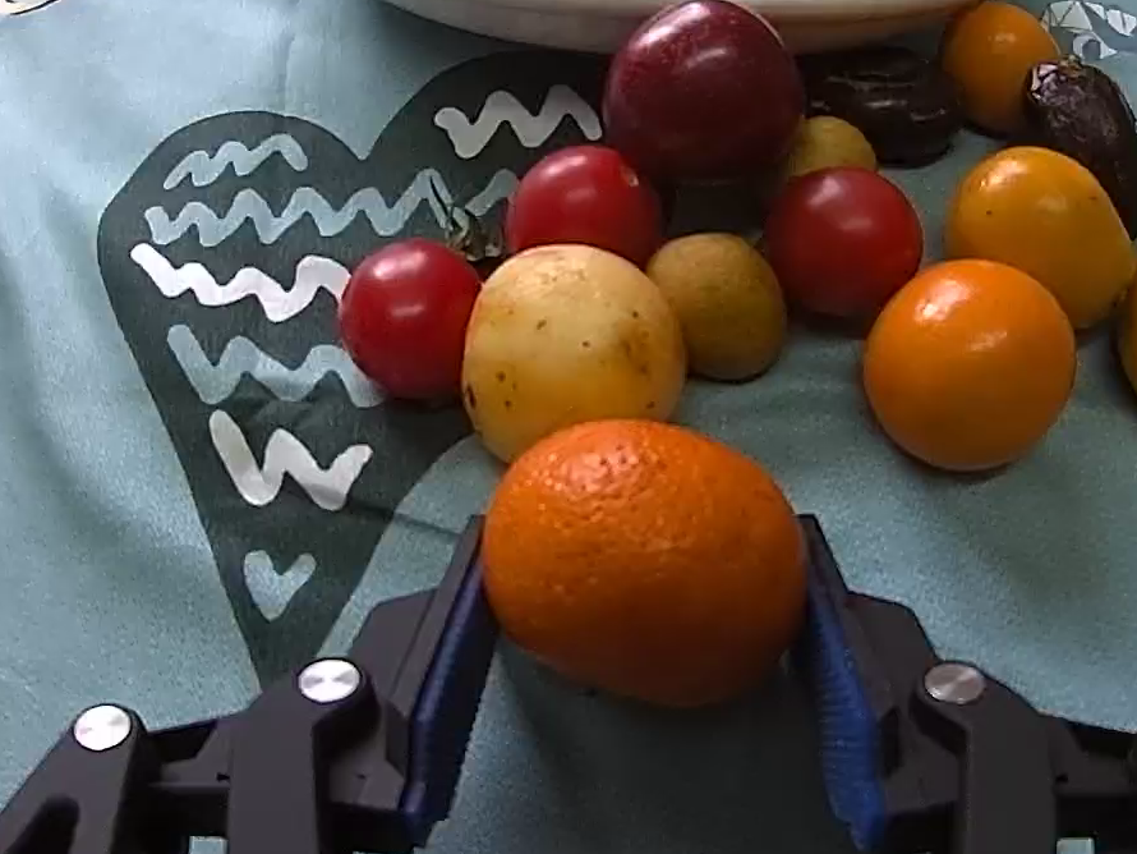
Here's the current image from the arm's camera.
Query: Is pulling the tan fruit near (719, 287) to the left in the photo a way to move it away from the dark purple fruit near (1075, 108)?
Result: yes
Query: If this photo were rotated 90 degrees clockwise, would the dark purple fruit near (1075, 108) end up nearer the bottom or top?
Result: bottom
